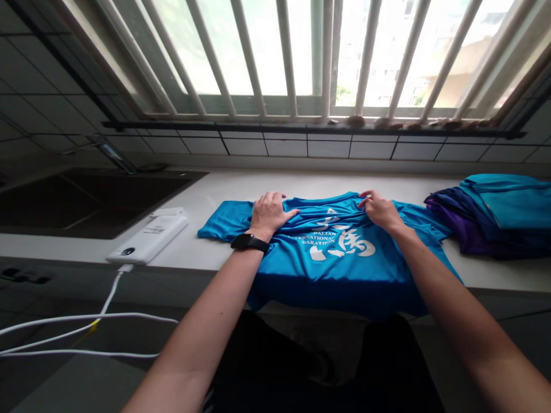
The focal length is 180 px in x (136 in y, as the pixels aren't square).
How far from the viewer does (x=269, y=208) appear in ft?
1.307

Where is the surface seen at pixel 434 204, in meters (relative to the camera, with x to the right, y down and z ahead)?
(0.383, -0.009, 0.362)

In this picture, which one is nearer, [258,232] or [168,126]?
[258,232]

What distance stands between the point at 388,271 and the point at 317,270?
12.9 centimetres

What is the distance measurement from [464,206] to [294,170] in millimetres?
580

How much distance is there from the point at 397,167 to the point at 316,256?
1.814 ft

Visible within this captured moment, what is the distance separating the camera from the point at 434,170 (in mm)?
559

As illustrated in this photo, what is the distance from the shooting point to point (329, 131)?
22.29 inches

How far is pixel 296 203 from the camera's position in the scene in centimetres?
48.4

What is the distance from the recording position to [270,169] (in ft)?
2.553

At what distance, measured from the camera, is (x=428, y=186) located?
516mm

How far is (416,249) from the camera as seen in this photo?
0.853ft

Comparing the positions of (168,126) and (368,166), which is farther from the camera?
(168,126)

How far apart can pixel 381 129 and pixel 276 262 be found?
0.581 m

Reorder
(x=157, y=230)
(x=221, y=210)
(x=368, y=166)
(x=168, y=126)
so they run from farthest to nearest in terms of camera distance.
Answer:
(x=168, y=126) → (x=368, y=166) → (x=221, y=210) → (x=157, y=230)

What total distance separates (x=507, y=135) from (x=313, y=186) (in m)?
0.624

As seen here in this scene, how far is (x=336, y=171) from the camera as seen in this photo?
69.6 centimetres

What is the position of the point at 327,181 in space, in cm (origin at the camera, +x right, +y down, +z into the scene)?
(19.2, -12.3, 65.3)

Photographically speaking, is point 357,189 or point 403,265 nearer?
point 403,265

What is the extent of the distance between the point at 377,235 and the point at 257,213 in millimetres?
268

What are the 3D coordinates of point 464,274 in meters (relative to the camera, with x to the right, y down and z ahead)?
(0.333, 0.162, 0.245)

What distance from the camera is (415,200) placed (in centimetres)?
46.3

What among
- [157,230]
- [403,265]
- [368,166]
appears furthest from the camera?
[368,166]
